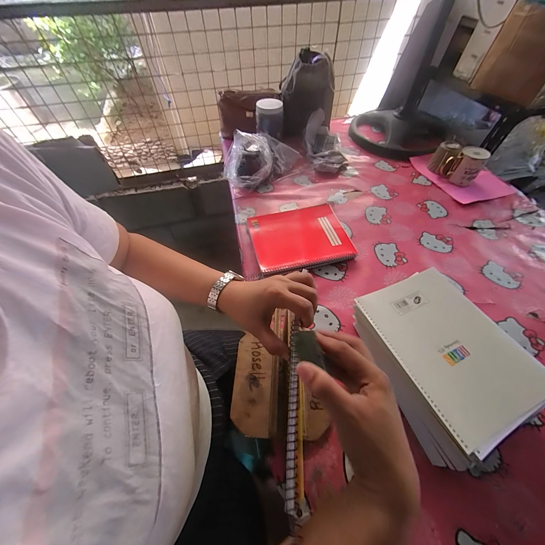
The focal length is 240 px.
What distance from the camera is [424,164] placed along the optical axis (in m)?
0.85

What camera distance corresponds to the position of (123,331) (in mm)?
218

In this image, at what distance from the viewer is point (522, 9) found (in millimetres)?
680

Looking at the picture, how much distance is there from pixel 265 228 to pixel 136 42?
2.551 ft

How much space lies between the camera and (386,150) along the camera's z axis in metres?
0.91

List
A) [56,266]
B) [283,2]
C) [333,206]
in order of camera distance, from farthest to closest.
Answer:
[283,2], [333,206], [56,266]

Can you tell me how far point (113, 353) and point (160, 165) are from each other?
1.14m

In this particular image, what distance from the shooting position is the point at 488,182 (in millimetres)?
792

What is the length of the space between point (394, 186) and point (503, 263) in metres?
0.37

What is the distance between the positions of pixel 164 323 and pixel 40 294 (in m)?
0.11

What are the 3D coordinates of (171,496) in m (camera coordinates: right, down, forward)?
(-0.077, 0.171, 0.182)

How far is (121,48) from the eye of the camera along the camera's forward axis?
80.0 cm

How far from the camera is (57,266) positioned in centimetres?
19.2

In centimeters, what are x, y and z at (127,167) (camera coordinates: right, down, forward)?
(-65.4, -47.3, 108.1)

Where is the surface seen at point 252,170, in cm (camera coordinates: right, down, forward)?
(-6.1, -30.9, 72.2)

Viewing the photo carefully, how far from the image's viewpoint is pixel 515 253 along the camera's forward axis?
62.0cm

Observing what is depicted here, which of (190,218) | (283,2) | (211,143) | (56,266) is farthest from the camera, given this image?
(190,218)

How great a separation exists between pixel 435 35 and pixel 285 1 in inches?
22.32

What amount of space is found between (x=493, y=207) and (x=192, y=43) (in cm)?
112.4

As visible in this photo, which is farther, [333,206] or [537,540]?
[333,206]

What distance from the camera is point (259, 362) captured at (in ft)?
1.51

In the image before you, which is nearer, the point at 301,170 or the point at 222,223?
the point at 301,170

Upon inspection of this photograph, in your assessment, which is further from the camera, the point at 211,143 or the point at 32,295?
the point at 211,143
